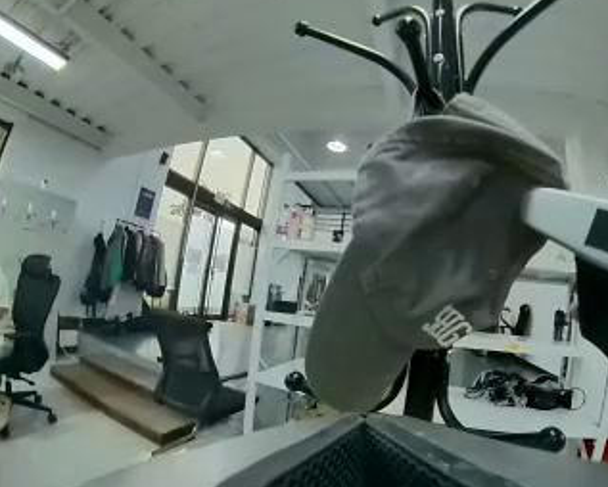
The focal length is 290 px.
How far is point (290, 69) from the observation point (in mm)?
2152

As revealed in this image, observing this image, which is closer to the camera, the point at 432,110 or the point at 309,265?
the point at 432,110

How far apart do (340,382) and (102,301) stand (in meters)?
4.281

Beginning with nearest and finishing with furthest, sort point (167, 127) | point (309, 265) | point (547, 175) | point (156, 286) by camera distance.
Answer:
point (547, 175) → point (309, 265) → point (167, 127) → point (156, 286)

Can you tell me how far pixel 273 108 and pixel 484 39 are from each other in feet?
5.764

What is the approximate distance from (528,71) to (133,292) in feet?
16.121

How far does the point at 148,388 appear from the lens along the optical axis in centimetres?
215.2

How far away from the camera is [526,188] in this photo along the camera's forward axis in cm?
13.5

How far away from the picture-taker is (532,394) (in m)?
1.167

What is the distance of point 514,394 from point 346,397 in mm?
1654

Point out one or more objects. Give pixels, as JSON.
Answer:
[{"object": "cap", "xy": [426, 240]}]

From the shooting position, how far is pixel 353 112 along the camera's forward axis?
2264 millimetres

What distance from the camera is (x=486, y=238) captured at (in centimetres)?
13.7

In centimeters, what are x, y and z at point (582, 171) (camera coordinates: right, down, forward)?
(187.0, -56.9, 143.9)

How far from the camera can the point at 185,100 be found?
8.368ft

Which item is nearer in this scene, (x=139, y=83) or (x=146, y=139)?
(x=139, y=83)

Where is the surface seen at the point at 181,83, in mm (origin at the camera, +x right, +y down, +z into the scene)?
(-1129, -1445, 2462)

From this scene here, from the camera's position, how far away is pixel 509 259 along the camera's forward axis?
0.133 meters
